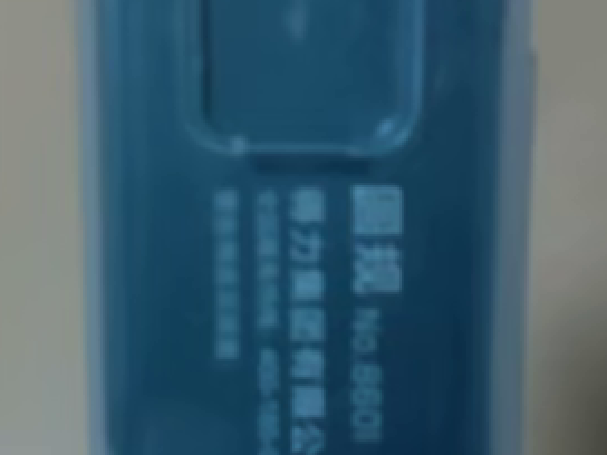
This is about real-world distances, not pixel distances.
The spot at pixel (x=362, y=230) lies at a distance from the spot at pixel (x=585, y=112) of about 11.7 centimeters.
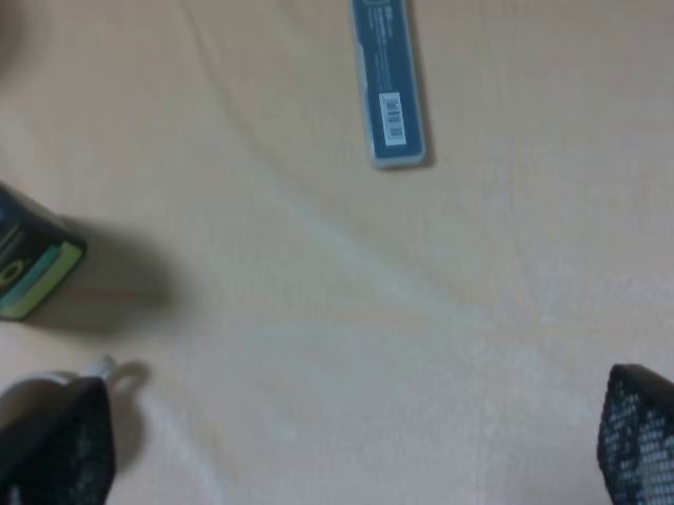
The spot at pixel (x=244, y=405) lies at a distance from the spot at pixel (x=43, y=202) of about 17.4 centimeters.
